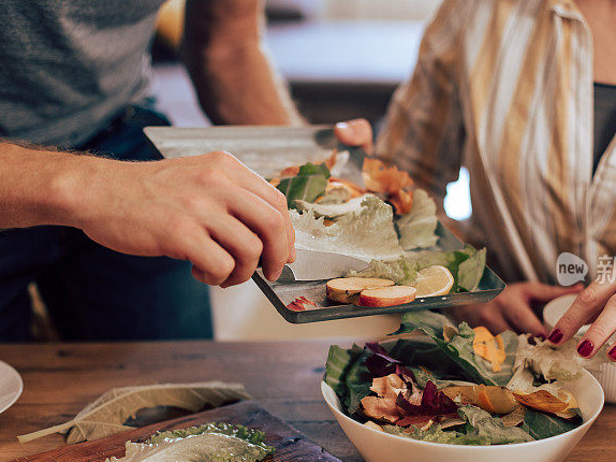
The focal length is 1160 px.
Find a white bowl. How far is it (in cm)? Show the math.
Position in the image: (467, 460)
Opposite edges: (366, 460), (578, 441)
Apparent span = √((578 − 366)² + (460 − 441)²) = 213 px
Real span ≈ 15.4 cm
Depth = focal length × real span / apparent span = 1160 × 15.4 / 213 = 83.9 cm
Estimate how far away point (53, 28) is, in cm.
109.4
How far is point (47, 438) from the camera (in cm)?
94.9
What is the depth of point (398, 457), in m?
0.836
